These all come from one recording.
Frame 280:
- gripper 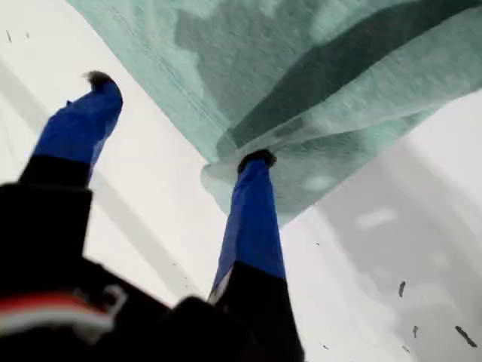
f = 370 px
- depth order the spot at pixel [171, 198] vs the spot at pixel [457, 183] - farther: the spot at pixel [171, 198]
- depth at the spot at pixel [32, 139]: 295 millimeters
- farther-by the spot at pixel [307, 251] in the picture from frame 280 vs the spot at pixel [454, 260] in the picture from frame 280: 41 millimeters
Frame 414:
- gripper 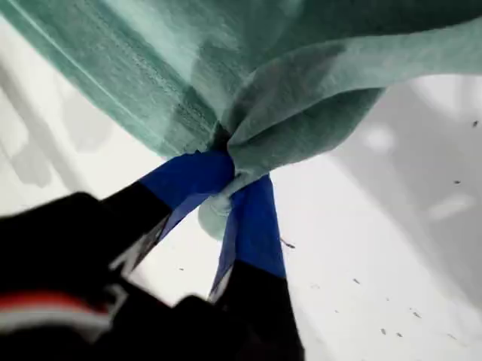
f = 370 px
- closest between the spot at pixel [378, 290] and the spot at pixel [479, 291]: the spot at pixel [479, 291]
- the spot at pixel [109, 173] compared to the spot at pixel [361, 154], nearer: the spot at pixel [361, 154]
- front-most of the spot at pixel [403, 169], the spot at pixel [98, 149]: the spot at pixel [403, 169]
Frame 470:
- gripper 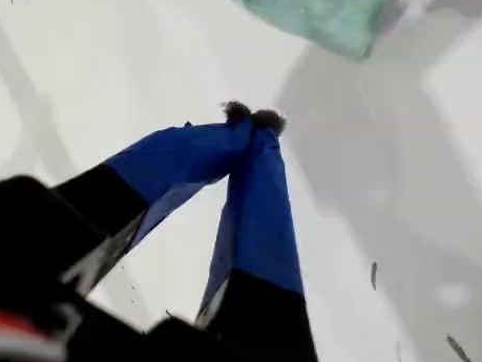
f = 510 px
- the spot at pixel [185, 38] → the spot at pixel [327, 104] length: 90 millimeters
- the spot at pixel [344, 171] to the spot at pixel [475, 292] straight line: 67 millimeters
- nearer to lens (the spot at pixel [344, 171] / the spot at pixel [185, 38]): the spot at pixel [344, 171]
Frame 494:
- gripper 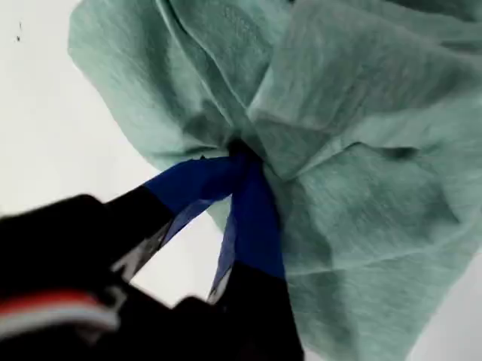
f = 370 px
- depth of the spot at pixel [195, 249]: 215 millimeters
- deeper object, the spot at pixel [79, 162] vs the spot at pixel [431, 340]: the spot at pixel [79, 162]
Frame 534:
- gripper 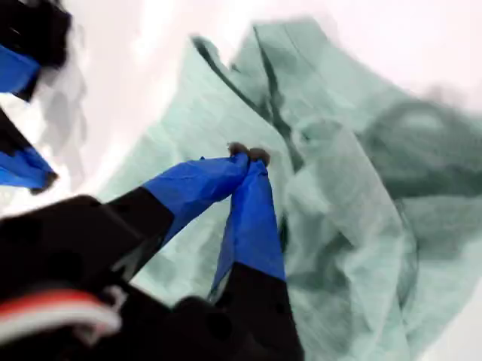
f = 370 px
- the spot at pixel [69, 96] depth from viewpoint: 397 millimeters
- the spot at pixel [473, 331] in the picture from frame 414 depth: 191 millimeters
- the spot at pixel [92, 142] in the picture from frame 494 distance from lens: 233 millimeters
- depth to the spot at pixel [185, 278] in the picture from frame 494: 222 millimeters
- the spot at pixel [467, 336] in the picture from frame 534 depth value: 179 millimeters
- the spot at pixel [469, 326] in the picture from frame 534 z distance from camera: 180 millimeters
